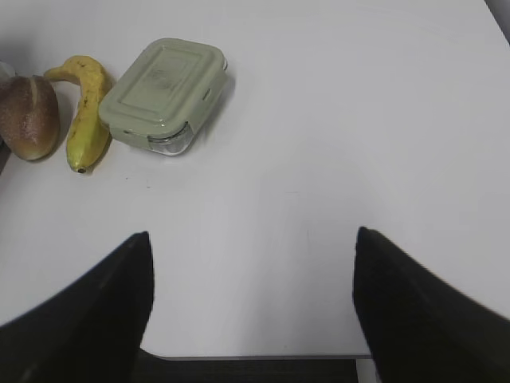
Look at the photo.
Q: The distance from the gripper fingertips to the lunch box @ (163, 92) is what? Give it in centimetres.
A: That's about 32.7 centimetres.
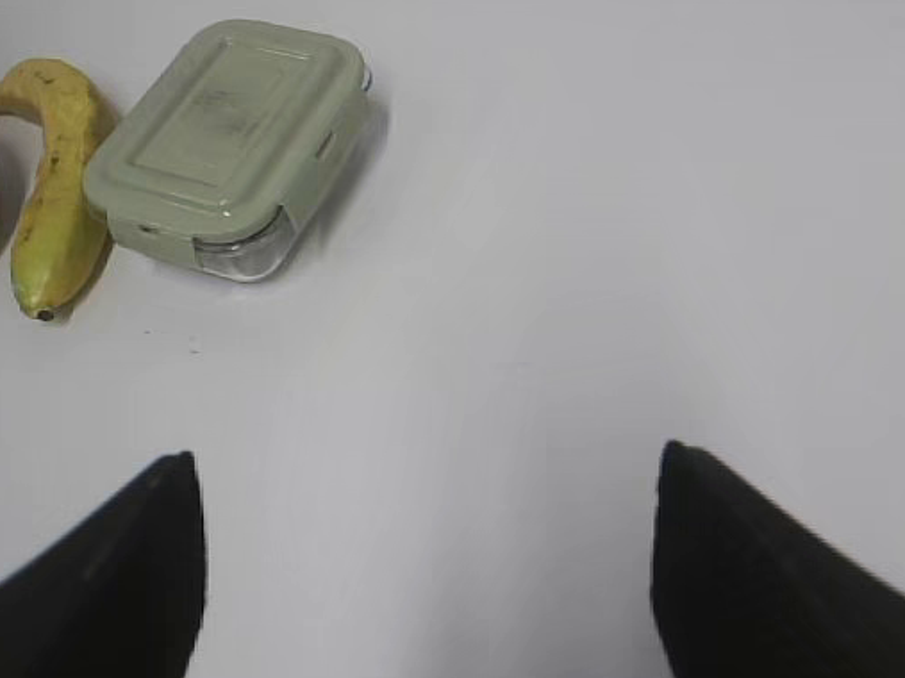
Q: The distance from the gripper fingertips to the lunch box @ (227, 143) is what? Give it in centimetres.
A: That's about 32.5 centimetres.
